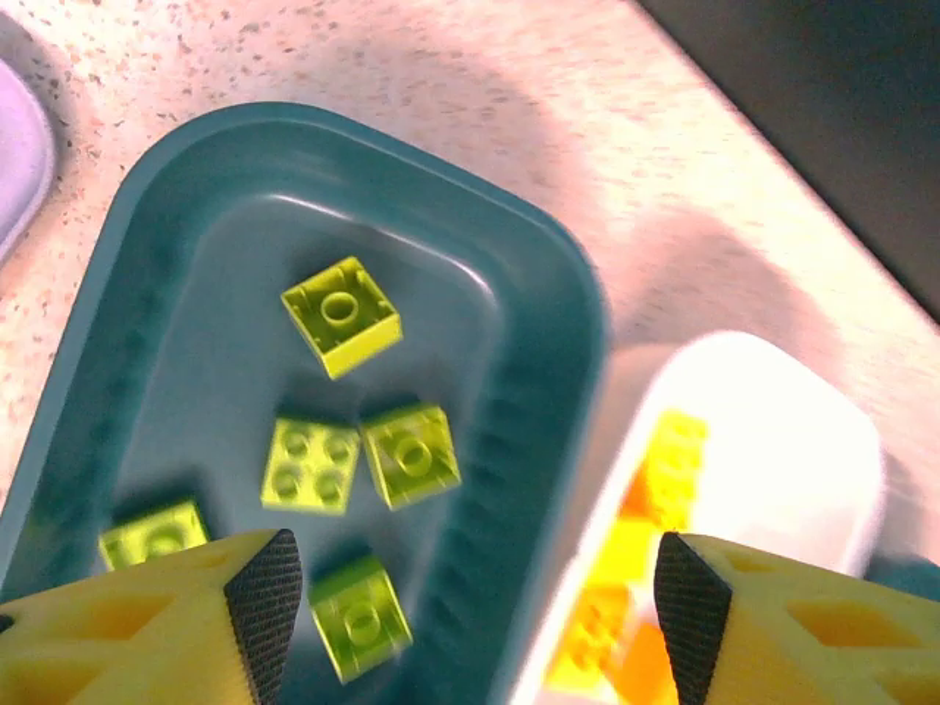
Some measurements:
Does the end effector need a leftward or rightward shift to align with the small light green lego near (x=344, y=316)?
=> The small light green lego near (x=344, y=316)? left.
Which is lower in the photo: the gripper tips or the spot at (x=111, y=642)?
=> The spot at (x=111, y=642) is lower in the photo.
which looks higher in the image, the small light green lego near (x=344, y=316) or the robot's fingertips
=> The small light green lego near (x=344, y=316) is higher in the image.
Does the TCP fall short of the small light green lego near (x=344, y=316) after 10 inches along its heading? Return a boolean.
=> false
